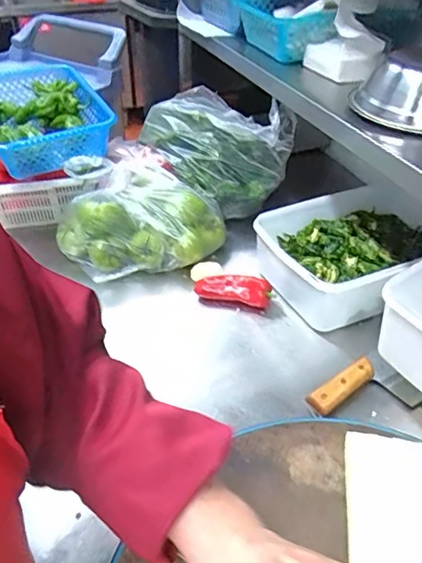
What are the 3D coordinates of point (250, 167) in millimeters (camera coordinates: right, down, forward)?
(76, -220, 959)

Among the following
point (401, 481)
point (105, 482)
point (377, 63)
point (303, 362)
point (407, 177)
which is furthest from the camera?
point (377, 63)

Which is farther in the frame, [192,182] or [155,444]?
[192,182]

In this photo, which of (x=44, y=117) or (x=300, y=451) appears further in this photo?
(x=44, y=117)

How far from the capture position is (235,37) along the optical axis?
3.463 ft

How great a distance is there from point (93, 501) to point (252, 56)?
3.012 feet

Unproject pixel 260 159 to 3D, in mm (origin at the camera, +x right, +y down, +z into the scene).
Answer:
(95, -235, 954)

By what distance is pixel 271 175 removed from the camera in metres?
0.976

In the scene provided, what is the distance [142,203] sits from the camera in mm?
852

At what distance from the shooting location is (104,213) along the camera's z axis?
31.87 inches

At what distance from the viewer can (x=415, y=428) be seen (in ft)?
1.985

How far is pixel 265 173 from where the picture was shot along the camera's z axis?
97.2cm

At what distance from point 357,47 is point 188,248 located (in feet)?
1.426

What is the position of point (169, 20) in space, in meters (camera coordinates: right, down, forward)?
(-0.132, -0.838, 1.587)

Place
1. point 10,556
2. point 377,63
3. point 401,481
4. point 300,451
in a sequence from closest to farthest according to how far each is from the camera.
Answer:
1. point 10,556
2. point 401,481
3. point 300,451
4. point 377,63

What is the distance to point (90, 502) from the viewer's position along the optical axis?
12.73 inches

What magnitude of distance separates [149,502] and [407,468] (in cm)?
28.0

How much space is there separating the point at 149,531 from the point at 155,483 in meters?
0.028

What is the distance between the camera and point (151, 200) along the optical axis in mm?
858

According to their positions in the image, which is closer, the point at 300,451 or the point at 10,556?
the point at 10,556

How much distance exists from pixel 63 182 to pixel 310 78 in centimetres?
47.6

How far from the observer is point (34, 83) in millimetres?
986

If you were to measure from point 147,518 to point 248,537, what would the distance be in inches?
2.36
